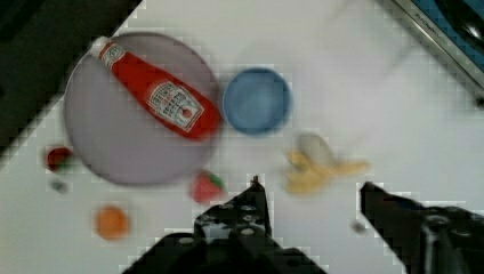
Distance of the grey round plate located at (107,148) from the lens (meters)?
0.568 m
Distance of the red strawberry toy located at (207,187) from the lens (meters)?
0.550 m
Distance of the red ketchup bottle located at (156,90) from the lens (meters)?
0.532 m
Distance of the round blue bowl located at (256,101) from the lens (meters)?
0.560 m
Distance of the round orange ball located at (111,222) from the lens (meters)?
0.550 m
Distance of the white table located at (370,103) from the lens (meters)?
0.574 m
